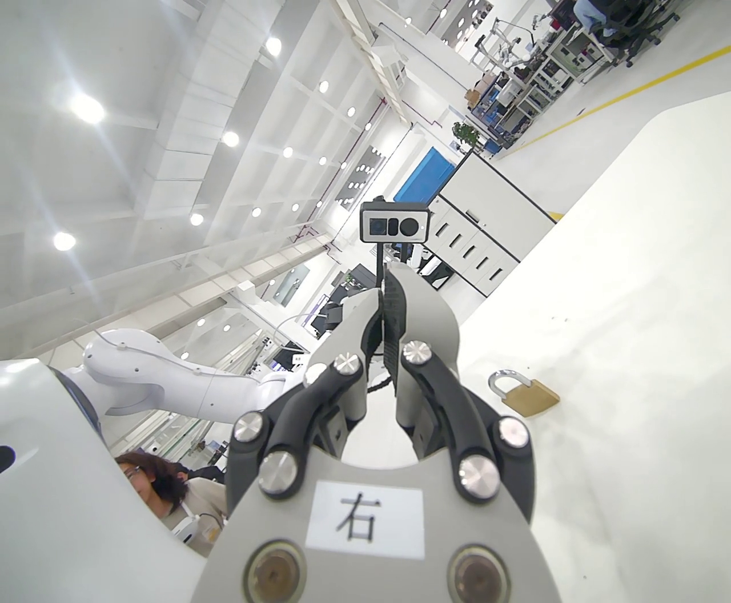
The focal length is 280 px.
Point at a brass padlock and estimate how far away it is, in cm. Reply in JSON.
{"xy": [529, 398], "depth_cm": 26.5}
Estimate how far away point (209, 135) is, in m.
3.129
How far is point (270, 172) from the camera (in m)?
4.601
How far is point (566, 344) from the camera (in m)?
0.290
